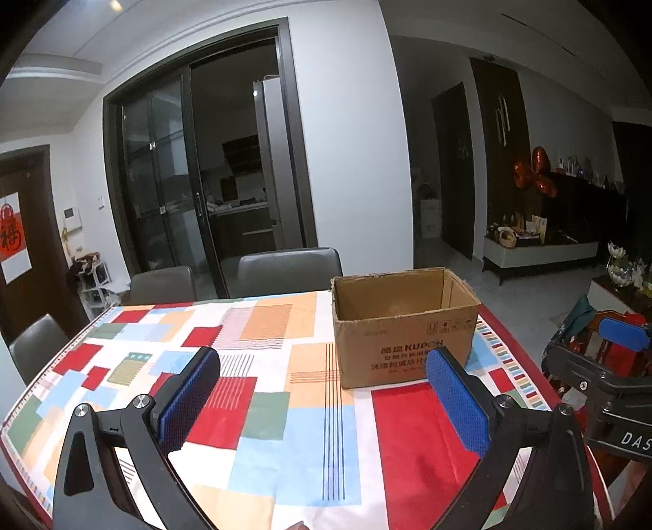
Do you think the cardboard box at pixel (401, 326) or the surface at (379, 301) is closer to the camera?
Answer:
The cardboard box at pixel (401, 326)
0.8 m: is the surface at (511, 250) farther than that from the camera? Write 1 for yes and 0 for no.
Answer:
1
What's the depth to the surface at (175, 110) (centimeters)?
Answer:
~124.2 cm
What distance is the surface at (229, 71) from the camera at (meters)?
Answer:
~2.318 m
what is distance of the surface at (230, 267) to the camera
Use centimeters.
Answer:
~319.0 cm
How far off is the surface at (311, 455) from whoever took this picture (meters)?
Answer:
~0.299 m
